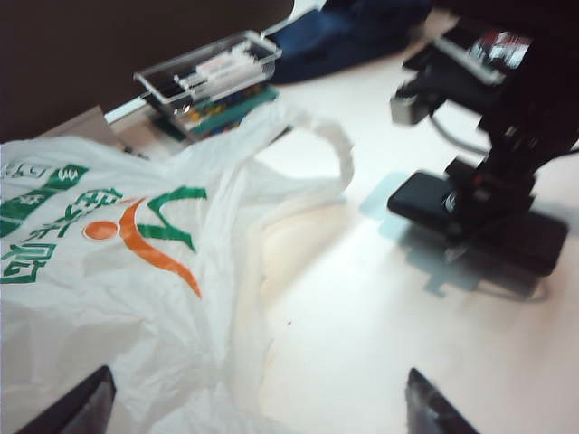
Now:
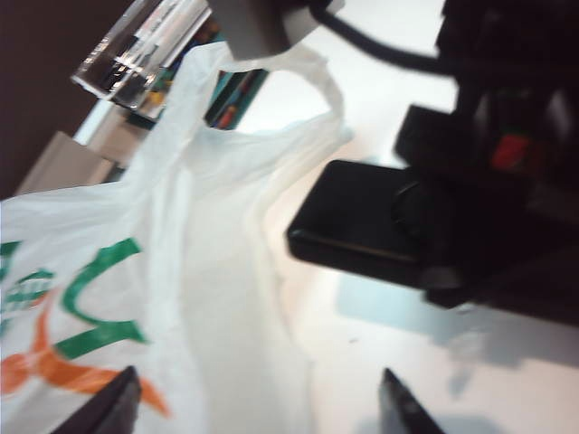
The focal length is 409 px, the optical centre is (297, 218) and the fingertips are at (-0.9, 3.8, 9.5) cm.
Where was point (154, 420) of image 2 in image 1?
[191, 295]
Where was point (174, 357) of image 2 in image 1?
[212, 266]
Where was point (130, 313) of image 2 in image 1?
[190, 230]
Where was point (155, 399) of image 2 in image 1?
[193, 283]
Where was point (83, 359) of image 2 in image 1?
[152, 241]
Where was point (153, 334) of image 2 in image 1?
[199, 248]
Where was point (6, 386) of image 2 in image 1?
[99, 235]
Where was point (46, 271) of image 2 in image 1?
[116, 191]
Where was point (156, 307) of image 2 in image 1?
[206, 234]
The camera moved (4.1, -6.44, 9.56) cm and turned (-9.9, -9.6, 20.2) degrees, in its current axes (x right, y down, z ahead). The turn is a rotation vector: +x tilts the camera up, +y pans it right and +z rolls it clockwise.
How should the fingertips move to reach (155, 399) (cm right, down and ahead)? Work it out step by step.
Same point in image 1: (193, 283)
Lens distortion: small
Without the rotation = (193, 283) rotated by (9.9, 9.6, -20.2) degrees = (279, 231)
Disparity in y = 231 - 399 = -168 px
Pixels from centre = 231 - 218 = 13 px
Depth = (focal length * move down - pixels from centre * move ahead) / disparity = (409 * (-6.44) - 13 * 9.56) / (-168) = (-2633.96 - 124.28) / (-168) = -2758.24 / (-168) = 16.4 cm
Right of the camera = (x - centre x) * depth / focal length = (155 - 297) * 16.4 / 409 = -5.7 cm
Down from the camera = (y - centre y) * depth / focal length = (399 - 218) * 16.4 / 409 = 7.3 cm
From the fingertips = (right, down, depth) - fingertips = (-5.7, 7.3, 16.4) - (-0.9, 3.8, 9.5) = (-4.8, 3.5, 6.9) cm
Would closing now pinch that exact spot? no
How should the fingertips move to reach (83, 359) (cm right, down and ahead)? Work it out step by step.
Same point in image 1: (152, 241)
Lens distortion: small
Without the rotation = (152, 241) rotated by (9.9, 9.6, -20.2) degrees = (229, 207)
Disparity in y = 207 - 359 = -152 px
Pixels from centre = 207 - 218 = -11 px
Depth = (focal length * move down - pixels from centre * move ahead) / disparity = (409 * (-6.44) - (-11) * 9.56) / (-152) = (-2633.96 - (-105.16)) / (-152) = -2528.8 / (-152) = 16.6 cm
Right of the camera = (x - centre x) * depth / focal length = (83 - 297) * 16.6 / 409 = -8.7 cm
Down from the camera = (y - centre y) * depth / focal length = (359 - 218) * 16.6 / 409 = 5.7 cm
From the fingertips = (right, down, depth) - fingertips = (-8.7, 5.7, 16.6) - (-0.9, 3.8, 9.5) = (-7.8, 1.9, 7.1) cm
Would closing now pinch that exact spot? no
